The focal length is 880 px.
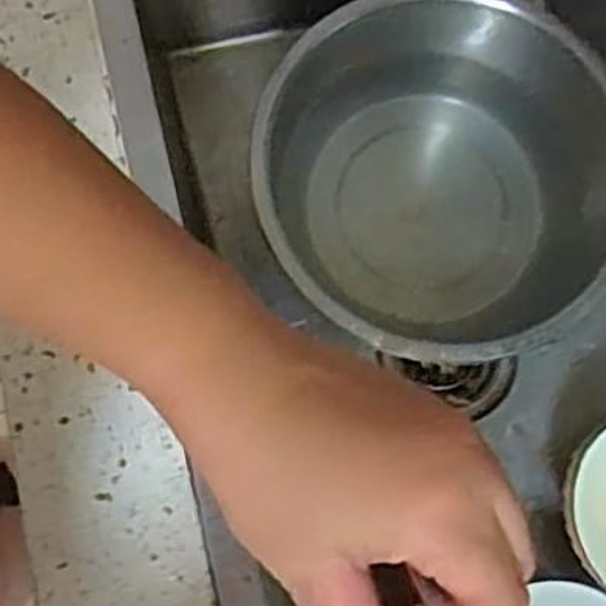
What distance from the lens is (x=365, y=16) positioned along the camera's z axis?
63.0cm

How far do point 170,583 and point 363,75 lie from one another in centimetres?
41.6

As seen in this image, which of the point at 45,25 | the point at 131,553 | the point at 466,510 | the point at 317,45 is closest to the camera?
the point at 466,510

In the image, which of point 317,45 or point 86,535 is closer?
point 86,535

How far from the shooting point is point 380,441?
0.239 meters

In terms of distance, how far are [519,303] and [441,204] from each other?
99mm

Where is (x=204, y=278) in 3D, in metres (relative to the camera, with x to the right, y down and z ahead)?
(-0.030, -0.008, 0.268)

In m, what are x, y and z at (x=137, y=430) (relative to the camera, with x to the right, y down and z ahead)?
(-0.093, 0.072, 0.496)

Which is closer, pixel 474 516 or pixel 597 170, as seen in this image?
pixel 474 516

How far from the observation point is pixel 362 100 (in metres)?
0.709

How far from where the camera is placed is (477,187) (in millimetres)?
708

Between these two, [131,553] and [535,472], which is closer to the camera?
[131,553]

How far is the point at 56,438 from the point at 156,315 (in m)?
0.264

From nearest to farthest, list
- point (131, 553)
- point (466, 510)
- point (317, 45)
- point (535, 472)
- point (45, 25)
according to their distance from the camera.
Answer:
1. point (466, 510)
2. point (131, 553)
3. point (45, 25)
4. point (317, 45)
5. point (535, 472)

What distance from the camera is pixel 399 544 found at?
23.9cm

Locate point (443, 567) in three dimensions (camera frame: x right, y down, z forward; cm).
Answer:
(3.7, 7.1, 23.9)

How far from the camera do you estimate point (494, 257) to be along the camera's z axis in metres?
0.695

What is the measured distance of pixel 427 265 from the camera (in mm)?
694

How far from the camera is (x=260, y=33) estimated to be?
736 mm

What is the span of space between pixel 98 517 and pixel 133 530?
0.79 inches

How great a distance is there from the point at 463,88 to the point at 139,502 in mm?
416

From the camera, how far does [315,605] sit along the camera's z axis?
0.257m

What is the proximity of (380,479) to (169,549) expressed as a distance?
27.8 cm
